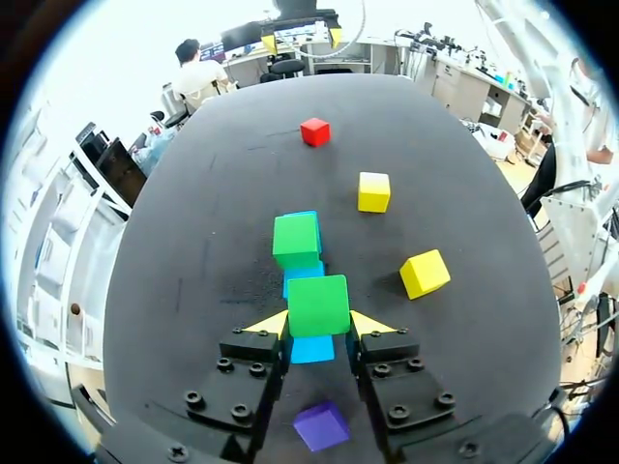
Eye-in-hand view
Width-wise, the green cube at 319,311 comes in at 3.0 cm.
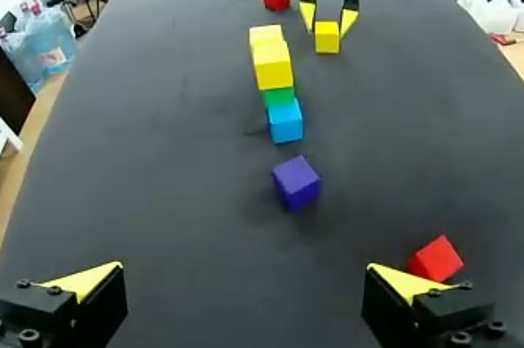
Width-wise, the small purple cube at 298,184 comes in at 3.5 cm.
